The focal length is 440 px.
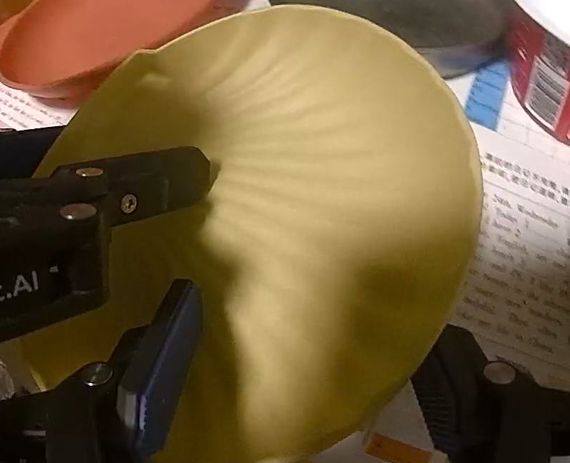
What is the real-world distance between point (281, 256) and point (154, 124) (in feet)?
0.228

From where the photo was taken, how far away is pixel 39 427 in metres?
0.069

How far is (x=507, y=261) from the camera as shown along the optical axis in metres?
0.137

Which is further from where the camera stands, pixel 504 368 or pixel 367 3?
pixel 367 3

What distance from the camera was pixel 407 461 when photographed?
0.112 meters

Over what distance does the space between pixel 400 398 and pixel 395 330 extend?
0.121 ft

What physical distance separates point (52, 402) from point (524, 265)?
144mm

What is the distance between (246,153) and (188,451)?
95 mm

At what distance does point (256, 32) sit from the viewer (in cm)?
14.1

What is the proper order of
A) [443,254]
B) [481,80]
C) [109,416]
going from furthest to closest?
[481,80]
[443,254]
[109,416]

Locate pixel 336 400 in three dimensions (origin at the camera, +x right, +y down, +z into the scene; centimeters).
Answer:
(1.2, 4.0, 9.7)

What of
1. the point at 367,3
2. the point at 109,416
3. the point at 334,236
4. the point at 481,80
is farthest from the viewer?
the point at 367,3

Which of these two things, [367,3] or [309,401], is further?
[367,3]

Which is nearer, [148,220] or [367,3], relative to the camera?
[148,220]

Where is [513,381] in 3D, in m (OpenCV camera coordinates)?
(0.044, 0.031, 0.073)

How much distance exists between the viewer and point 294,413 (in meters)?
0.100

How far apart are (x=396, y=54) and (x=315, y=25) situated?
0.104 feet

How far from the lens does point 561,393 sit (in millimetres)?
72

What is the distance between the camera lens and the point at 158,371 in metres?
0.082

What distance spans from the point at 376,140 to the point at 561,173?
0.091 m

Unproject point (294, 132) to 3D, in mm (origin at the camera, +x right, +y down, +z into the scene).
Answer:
(3, -32, 139)

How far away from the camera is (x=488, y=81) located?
17.7cm

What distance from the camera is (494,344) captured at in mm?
125
